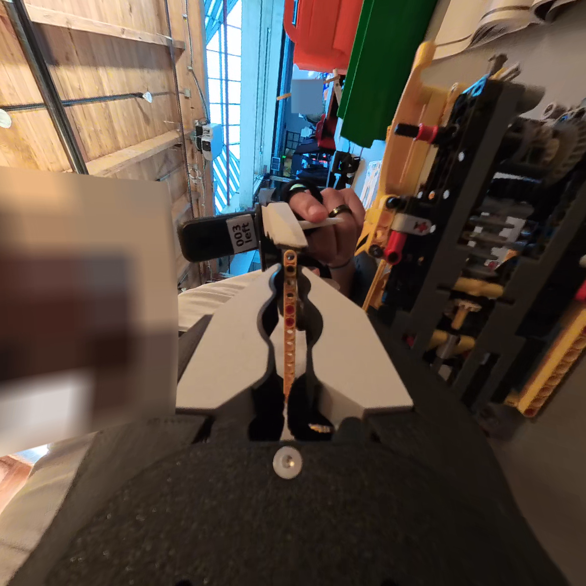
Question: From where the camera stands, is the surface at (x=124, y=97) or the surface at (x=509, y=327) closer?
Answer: the surface at (x=509, y=327)

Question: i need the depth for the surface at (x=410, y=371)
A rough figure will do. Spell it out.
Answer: seven centimetres

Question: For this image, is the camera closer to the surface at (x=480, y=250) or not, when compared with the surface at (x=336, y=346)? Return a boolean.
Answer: false

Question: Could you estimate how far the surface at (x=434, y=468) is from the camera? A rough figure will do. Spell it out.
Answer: five centimetres

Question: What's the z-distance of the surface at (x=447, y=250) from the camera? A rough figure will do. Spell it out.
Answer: twelve centimetres

